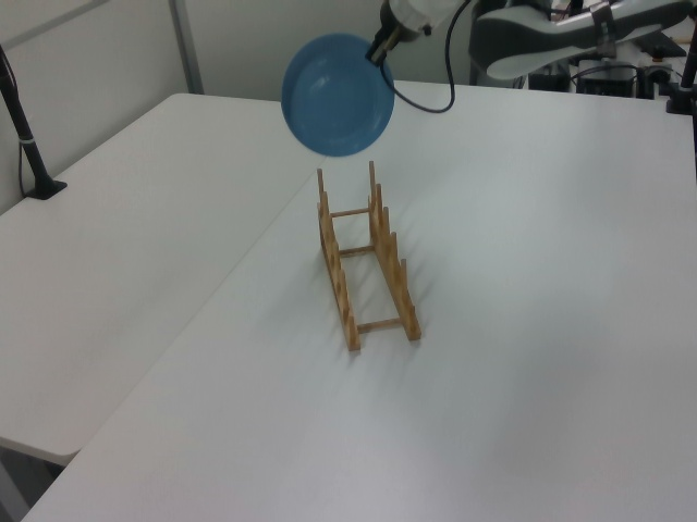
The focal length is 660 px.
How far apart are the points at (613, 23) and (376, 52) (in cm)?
35.2
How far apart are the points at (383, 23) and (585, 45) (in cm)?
29.5
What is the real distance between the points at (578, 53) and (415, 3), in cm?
21.9
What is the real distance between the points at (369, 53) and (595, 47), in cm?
33.3
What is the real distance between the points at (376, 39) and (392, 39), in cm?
6.9
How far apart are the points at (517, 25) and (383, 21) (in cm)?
22.6
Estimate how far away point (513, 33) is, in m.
0.812
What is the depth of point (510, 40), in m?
0.811
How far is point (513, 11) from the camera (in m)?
0.814
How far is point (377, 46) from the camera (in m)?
1.057
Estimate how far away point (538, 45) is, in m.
0.812
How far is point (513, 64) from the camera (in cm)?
83.2
